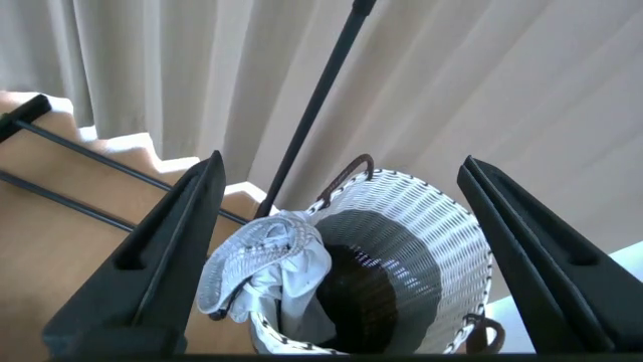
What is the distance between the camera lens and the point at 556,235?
0.122 metres

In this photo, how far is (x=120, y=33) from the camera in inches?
28.98

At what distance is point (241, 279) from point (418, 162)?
506 millimetres

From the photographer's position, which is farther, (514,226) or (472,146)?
(472,146)

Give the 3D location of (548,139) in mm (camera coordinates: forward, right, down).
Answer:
(738, 517, -98)

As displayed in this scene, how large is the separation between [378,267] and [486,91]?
20.96 inches

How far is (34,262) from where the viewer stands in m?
0.719

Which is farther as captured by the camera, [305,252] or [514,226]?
[305,252]

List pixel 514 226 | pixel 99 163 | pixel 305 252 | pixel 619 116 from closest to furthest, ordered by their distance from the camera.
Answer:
pixel 514 226
pixel 305 252
pixel 619 116
pixel 99 163

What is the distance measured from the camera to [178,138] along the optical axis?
38.18 inches

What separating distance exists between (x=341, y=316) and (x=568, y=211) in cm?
65.2

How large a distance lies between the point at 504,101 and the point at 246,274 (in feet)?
2.053

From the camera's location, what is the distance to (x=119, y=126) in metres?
0.954

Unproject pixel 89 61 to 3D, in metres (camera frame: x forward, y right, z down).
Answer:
(0.811, -0.580, -0.303)

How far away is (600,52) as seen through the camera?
0.588 metres

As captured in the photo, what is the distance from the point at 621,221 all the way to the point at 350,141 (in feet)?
2.187

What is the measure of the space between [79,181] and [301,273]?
2.366 ft

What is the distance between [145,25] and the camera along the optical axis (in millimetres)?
727

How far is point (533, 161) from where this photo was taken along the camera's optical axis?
0.790 m

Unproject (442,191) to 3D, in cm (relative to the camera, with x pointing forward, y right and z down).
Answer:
(81.6, 30.4, 2.3)

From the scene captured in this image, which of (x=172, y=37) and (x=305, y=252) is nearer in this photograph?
(x=305, y=252)

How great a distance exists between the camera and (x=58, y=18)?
28.86 inches

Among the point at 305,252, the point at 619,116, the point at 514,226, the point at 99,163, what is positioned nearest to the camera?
the point at 514,226
